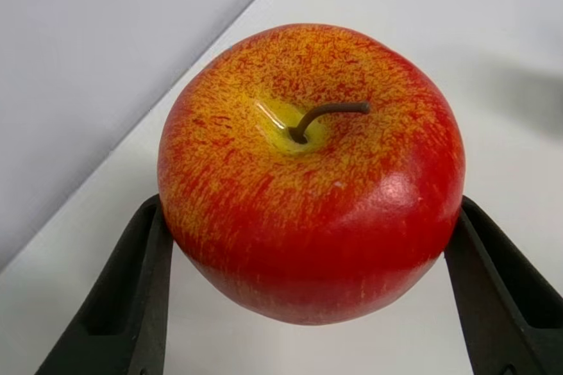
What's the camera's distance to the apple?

Somewhere near 8.5cm.

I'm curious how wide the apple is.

Around 7.4cm, I'd say.

